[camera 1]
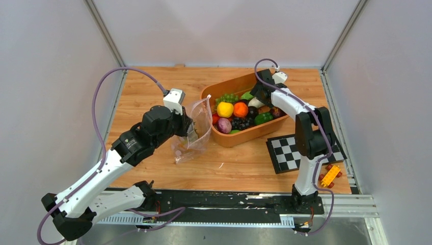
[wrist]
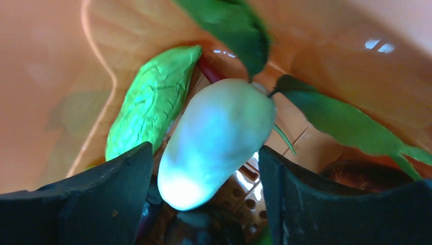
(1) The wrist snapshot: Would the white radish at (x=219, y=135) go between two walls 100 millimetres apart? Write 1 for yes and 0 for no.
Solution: 1
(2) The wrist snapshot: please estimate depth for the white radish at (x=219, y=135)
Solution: roughly 139 millimetres
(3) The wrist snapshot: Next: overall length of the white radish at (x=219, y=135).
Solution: roughly 108 millimetres
